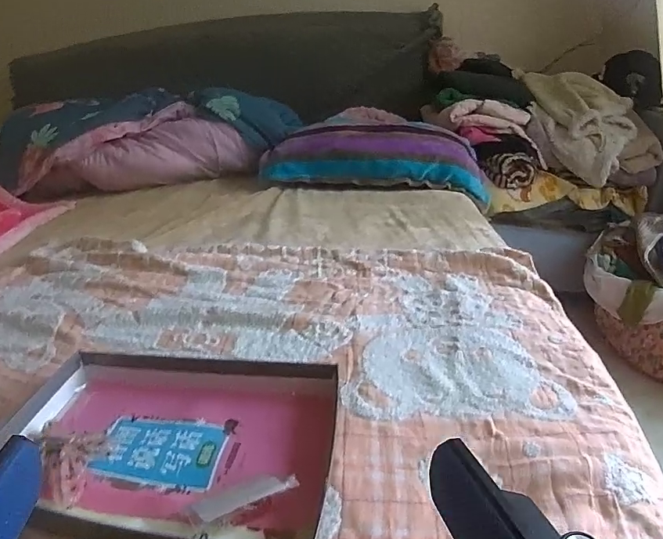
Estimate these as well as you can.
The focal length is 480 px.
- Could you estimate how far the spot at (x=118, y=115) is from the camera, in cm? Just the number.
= 138.9
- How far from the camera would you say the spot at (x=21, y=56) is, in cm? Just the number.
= 209.5
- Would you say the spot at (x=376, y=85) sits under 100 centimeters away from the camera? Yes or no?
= no
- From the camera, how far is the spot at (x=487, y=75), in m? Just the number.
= 1.780
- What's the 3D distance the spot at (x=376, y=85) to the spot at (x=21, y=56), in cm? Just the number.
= 193.3
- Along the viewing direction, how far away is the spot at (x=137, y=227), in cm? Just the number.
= 106.8
